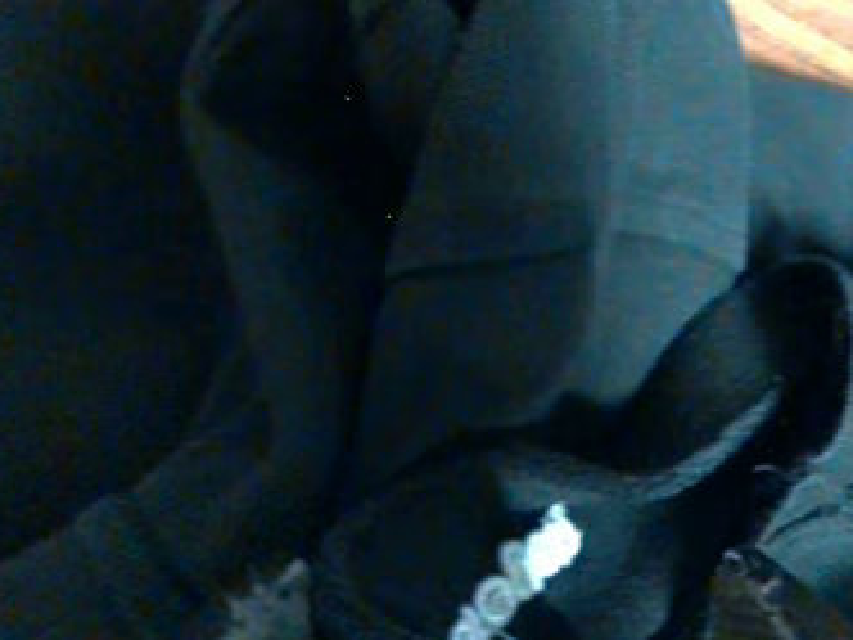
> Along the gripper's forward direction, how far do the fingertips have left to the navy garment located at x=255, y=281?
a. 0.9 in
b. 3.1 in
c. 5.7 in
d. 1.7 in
d. 1.7 in
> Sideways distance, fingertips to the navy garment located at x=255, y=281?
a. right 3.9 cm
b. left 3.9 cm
b. left 3.9 cm
